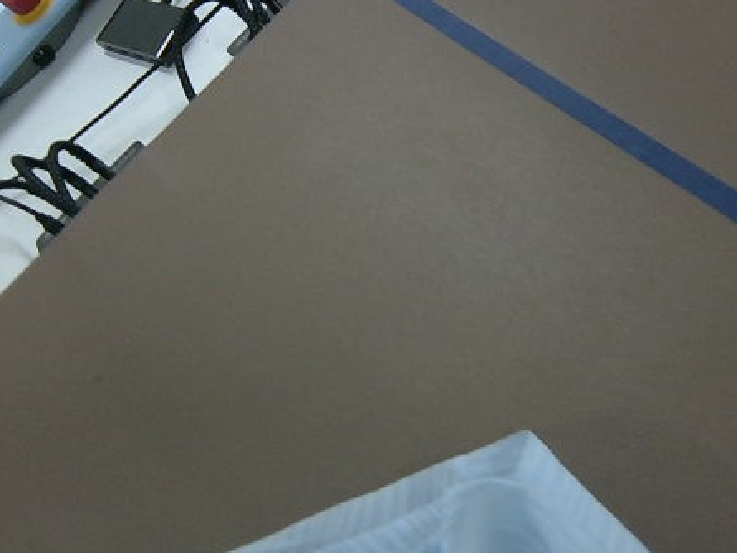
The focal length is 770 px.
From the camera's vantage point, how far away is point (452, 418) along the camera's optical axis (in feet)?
0.880

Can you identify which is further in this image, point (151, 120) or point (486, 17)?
point (151, 120)

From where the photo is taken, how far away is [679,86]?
0.916 feet

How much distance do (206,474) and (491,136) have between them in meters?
0.171

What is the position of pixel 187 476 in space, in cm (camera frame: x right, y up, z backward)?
(-6.8, -7.5, -30.1)

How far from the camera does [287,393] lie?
0.975 ft

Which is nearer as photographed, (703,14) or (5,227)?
(703,14)

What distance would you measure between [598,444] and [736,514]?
4.4 centimetres

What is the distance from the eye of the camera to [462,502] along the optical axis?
248 millimetres

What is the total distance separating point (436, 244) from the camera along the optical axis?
295 mm

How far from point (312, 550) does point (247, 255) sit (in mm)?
122

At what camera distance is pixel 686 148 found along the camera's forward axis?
0.269m

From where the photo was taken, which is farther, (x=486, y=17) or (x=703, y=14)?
(x=486, y=17)

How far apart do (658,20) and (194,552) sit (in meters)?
0.268

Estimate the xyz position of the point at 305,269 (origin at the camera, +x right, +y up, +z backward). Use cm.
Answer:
(-2.5, 0.3, -31.4)

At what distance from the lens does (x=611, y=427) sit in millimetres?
246

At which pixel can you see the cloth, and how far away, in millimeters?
(433, 542), 251 millimeters

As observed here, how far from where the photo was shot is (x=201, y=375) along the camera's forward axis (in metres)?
0.315
